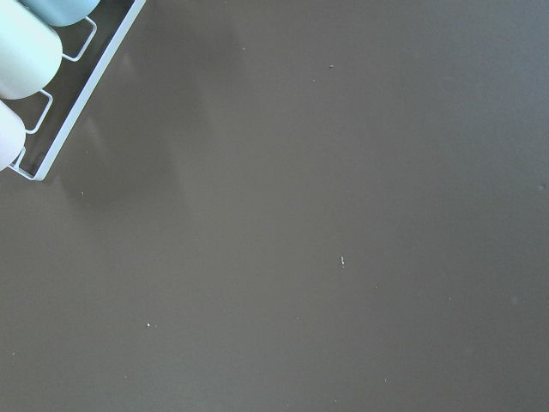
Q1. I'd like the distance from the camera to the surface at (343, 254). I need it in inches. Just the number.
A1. 15.3

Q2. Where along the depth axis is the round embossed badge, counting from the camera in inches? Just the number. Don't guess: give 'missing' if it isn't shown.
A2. missing

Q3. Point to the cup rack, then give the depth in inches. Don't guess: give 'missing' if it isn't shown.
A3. (51, 103), 16.2 inches

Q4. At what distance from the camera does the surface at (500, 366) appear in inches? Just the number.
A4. 14.8

